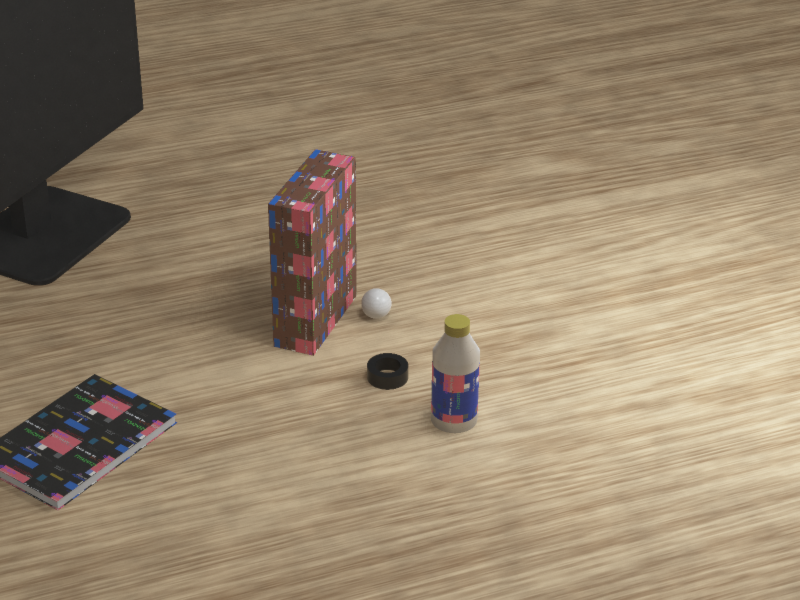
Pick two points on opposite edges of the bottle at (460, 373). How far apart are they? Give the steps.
True size ≈ 5.4 cm
Edge pixels: (432, 372), (478, 374)
Size in pixels = √((478 - 432)² + (374 - 372)²) = 46 px
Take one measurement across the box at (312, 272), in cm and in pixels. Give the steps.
True size ≈ 25.7 cm
Edge pixels: (311, 153), (313, 355)
Size in pixels = √((313 - 311)² + (355 - 153)²) = 202 px
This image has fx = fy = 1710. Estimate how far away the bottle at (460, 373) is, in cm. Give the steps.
Depth = focal length × true size / size in pixels = 1710 × 5.4 / 46 = 200.7 cm
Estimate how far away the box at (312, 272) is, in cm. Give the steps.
Depth = focal length × true size / size in pixels = 1710 × 25.7 / 202 = 217.6 cm
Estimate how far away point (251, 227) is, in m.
2.442
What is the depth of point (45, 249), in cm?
236.9
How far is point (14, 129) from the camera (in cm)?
228.2
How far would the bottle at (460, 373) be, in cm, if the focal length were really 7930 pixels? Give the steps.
Depth = focal length × true size / size in pixels = 7930 × 5.4 / 46 = 930.9 cm
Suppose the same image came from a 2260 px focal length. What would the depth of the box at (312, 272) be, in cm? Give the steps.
Depth = focal length × true size / size in pixels = 2260 × 25.7 / 202 = 287.5 cm
